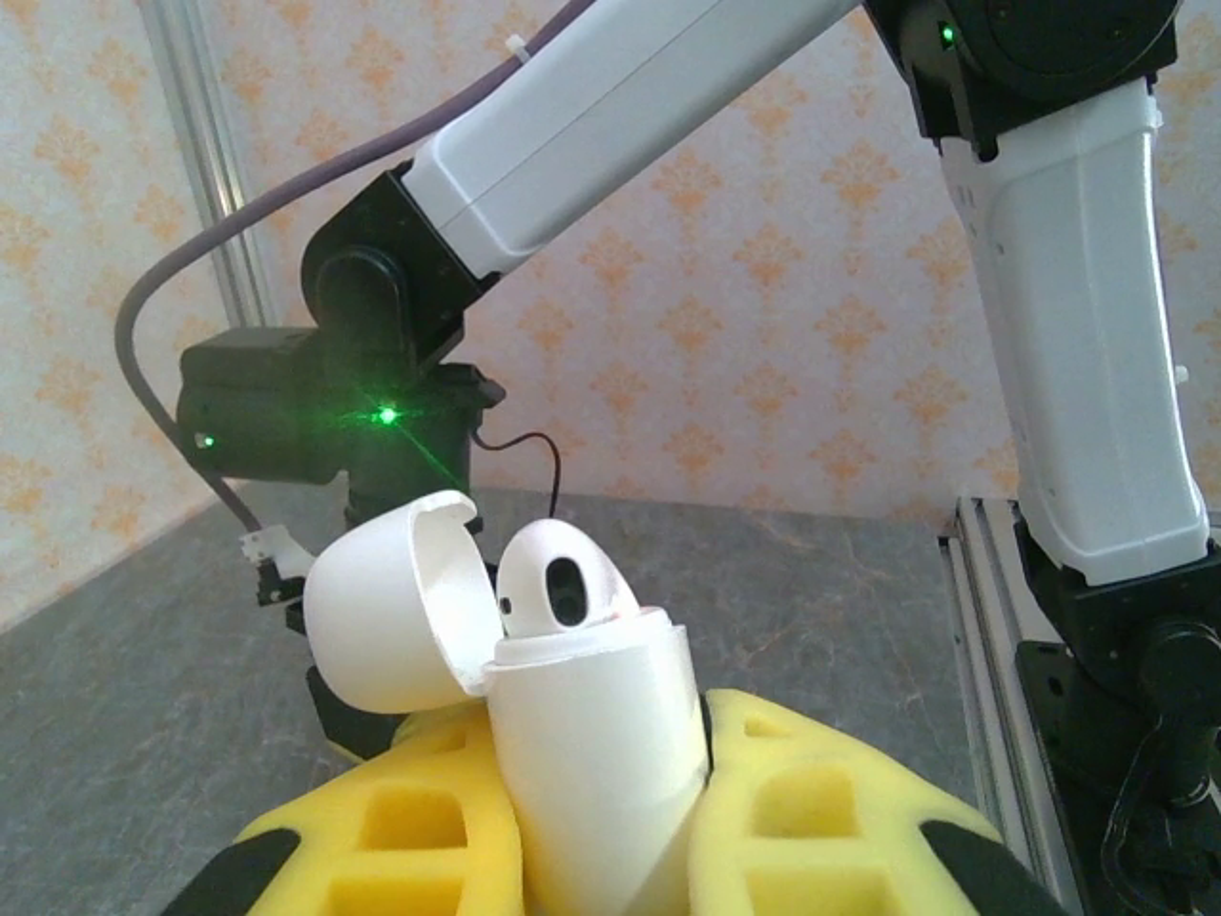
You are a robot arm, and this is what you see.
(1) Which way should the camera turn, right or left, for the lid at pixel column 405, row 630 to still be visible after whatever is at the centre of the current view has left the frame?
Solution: Left
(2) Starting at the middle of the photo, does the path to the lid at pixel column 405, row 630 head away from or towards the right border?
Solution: Away from
